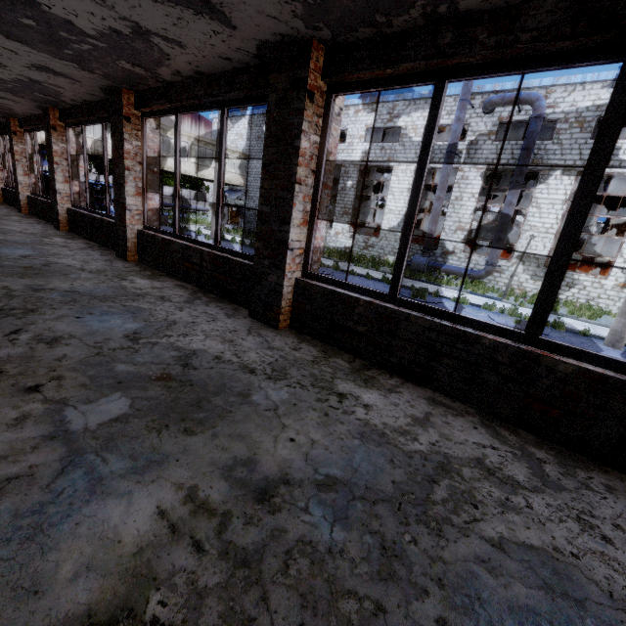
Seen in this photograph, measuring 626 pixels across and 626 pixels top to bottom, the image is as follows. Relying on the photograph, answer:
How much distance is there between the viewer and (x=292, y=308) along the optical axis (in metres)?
4.17

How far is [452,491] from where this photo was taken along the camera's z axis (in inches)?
76.6

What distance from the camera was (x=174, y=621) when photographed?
3.81 feet

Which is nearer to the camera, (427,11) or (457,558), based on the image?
(457,558)

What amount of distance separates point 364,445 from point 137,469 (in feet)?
4.71

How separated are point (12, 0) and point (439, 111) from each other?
4.64 meters

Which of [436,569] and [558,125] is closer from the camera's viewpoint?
[436,569]

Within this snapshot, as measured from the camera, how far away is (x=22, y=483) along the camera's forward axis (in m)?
1.59

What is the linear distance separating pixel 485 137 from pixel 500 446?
22027 mm

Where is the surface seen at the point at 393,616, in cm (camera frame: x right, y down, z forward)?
(33, 124, 128)

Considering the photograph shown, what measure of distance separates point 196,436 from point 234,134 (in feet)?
120

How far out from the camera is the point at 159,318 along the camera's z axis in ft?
12.9

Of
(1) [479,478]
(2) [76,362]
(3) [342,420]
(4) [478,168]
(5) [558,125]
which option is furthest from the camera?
(4) [478,168]

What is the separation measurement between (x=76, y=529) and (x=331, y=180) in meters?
3.99

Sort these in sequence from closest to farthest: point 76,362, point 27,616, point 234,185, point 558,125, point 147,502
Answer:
1. point 27,616
2. point 147,502
3. point 76,362
4. point 558,125
5. point 234,185

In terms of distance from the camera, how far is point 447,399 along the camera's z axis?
303cm

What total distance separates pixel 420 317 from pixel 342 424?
1360 mm

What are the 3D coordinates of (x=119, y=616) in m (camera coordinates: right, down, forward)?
(-0.71, 1.12, 1.15)

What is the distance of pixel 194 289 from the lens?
17.7 feet

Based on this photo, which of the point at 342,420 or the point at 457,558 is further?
the point at 342,420

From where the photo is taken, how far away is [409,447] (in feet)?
7.48

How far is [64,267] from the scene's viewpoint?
217 inches

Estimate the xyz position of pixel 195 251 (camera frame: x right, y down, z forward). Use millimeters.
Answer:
(-2031, -1054, 5395)
